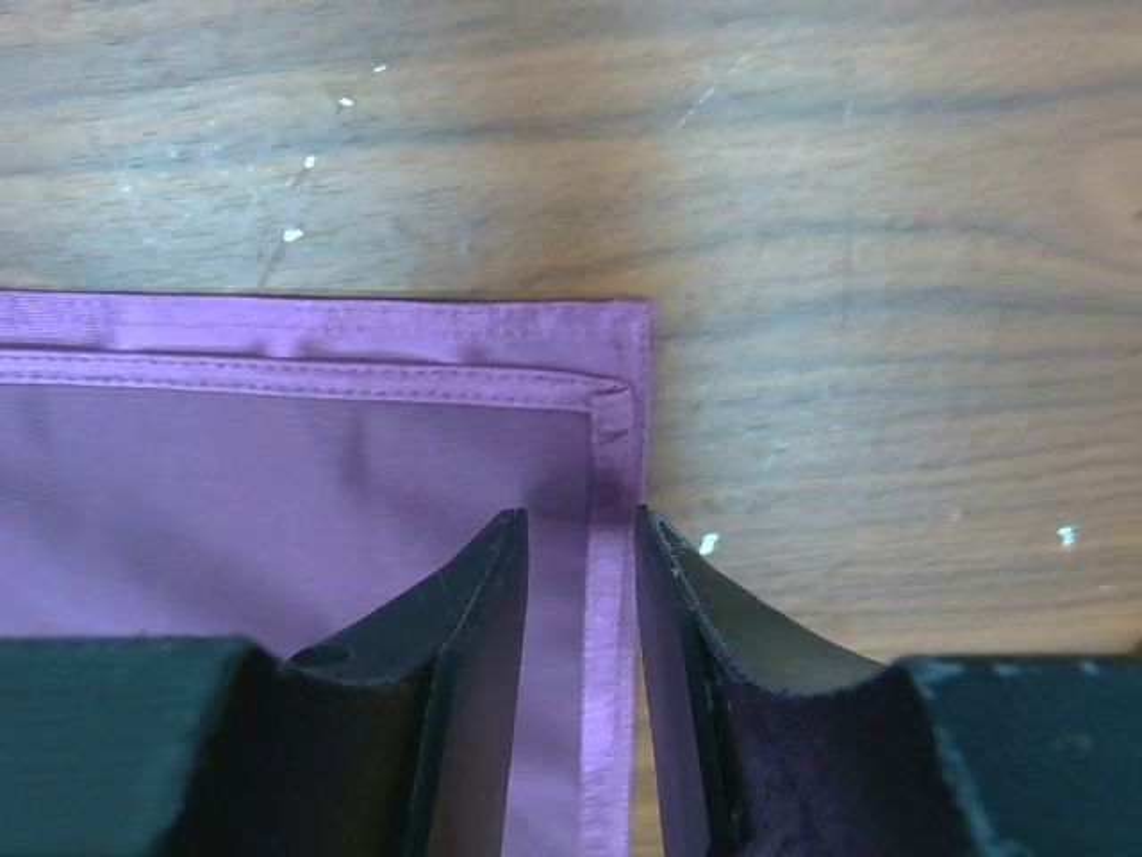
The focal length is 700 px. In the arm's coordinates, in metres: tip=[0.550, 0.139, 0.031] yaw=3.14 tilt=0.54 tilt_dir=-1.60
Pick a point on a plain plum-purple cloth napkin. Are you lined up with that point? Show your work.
Plain plum-purple cloth napkin: pixel (227, 465)
Where the gripper would land: (578, 508)
Gap right in the picture ~ -0.076 m
Gap up in the picture ~ 0.011 m
Picture right, in the arm's axes = (cos(yaw), sin(yaw)) = (cos(3.14), sin(3.14)) = (-1.000, 0.002)
Picture up, in the arm's axes = (-sin(yaw), cos(yaw)) = (-0.002, -1.000)
Move = gap right * picture right + gap up * picture up = -0.076 * (-1.000, 0.002) + 0.011 * (-0.002, -1.000) = (0.076, -0.011) m
New position = tip + move = (0.550, 0.139) + (0.076, -0.011) = (0.626, 0.128) m
Length of the move = sqrt(0.076**2 + (-0.011)**2) = 0.077 m
Lined up (within 0.02 m)? 0.077 >= 0.02, so no
